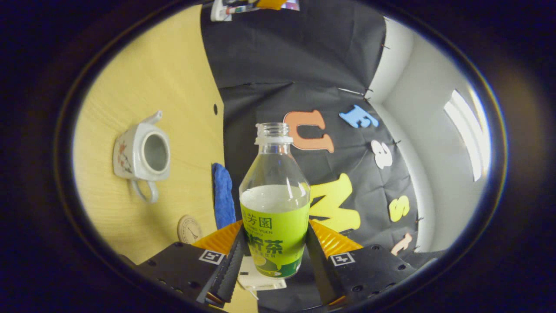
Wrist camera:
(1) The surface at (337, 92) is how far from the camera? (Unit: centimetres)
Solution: Roughly 112.5 cm.
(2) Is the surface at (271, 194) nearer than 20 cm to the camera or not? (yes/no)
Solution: Yes.
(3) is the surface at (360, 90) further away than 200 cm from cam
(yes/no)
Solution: No.
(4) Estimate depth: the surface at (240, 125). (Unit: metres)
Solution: Roughly 0.746 m.
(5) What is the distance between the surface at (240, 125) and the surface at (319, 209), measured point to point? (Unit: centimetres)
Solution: Roughly 64.0 cm.
